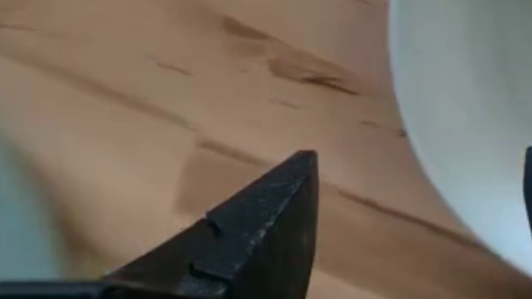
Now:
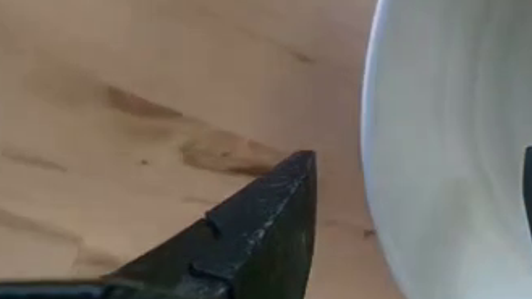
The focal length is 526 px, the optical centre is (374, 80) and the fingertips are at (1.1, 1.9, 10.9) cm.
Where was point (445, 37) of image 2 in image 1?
out of view
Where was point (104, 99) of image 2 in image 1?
[221, 25]
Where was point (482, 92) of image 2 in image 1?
[485, 34]
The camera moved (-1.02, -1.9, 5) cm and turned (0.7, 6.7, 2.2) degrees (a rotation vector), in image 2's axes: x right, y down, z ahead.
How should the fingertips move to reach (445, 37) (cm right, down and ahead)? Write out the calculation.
In image 1: out of view, so can't triangulate
Depth by eye ≈ 10.9 cm
Right of the camera = (x - centre x) * depth / focal length = (445 - 374) * 10.9 / 526 = 1.5 cm
Down from the camera = (y - centre y) * depth / focal length = (37 - 80) * 10.9 / 526 = -0.9 cm
From the fingertips = (right, down, depth) - fingertips = (1.5, -0.9, 10.9) - (1.1, 1.9, 10.9) = (0.4, -2.8, 0.0) cm
Would the fingertips close on that exact spot? no
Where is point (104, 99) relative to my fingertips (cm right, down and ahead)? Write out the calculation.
In image 1: (221, 25)
Lens distortion: small
Corrected for the turn = (221, 25) rotated by (-0.7, -6.7, -2.2) degrees = (150, 37)
Shift in y = 37 - 99 = -62 px
Pixels from centre = 37 - 80 = -43 px
Depth = (focal length * move down - pixels from centre * move ahead) / shift = (526 * (-1.9) - (-43) * 5) / (-62) = (-999.4 - (-215)) / (-62) = -784.4 / (-62) = 12.7 cm
Right of the camera = (x - centre x) * depth / focal length = (104 - 374) * 12.7 / 526 = -6.5 cm
Down from the camera = (y - centre y) * depth / focal length = (99 - 80) * 12.7 / 526 = 0.5 cm
From the fingertips = (right, down, depth) - fingertips = (-6.5, 0.5, 12.7) - (1.1, 1.9, 10.9) = (-7.6, -1.4, 1.8) cm
Would the fingertips close on that exact spot? no
